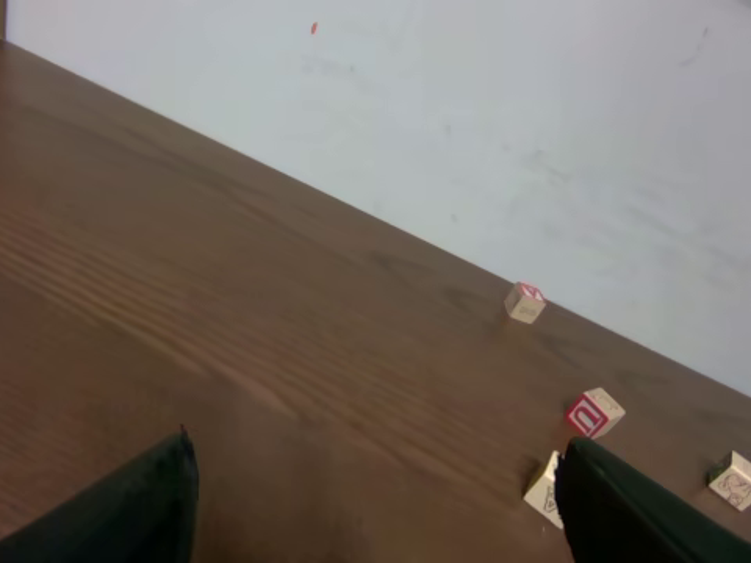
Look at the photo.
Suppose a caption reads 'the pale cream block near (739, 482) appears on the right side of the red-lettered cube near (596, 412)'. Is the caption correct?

Yes

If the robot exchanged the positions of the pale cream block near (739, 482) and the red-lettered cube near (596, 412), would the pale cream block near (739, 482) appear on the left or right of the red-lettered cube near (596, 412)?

Left

